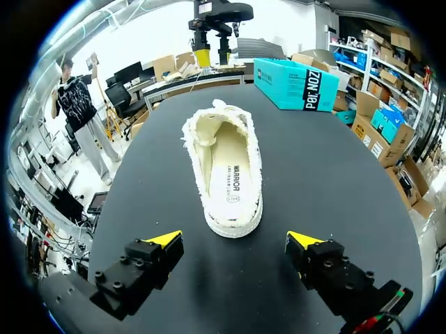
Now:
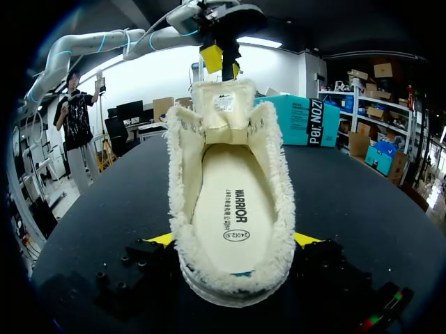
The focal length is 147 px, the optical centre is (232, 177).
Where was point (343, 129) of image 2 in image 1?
[353, 84]
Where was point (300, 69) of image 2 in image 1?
[309, 19]
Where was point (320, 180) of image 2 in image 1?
[302, 151]
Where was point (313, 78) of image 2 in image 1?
[323, 29]
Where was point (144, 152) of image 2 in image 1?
[157, 126]
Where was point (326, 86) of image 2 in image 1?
[338, 39]
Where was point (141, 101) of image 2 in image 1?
[139, 63]
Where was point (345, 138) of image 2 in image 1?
[355, 93]
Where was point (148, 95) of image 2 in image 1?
[146, 55]
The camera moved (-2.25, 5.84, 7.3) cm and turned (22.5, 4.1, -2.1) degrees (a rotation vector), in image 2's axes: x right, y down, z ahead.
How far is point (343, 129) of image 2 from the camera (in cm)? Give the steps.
Match in image 1: (353, 84)
Lens distortion: too large to triangulate
Depth by eye: about 209.1 cm
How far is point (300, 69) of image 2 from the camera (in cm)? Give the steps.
Match in image 1: (309, 19)
Lens distortion: too large to triangulate
Depth by eye: about 242.5 cm
